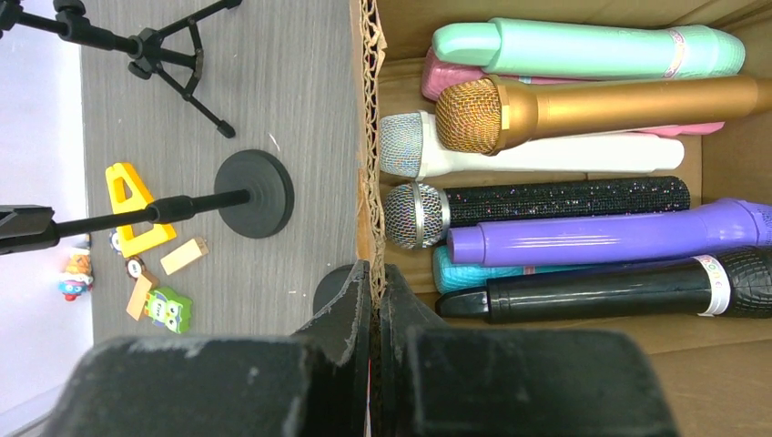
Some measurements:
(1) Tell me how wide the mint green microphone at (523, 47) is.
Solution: Around 3.2 cm.
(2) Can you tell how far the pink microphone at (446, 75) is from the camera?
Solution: Around 25.5 cm.
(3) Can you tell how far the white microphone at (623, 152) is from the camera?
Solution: Around 28.5 cm.
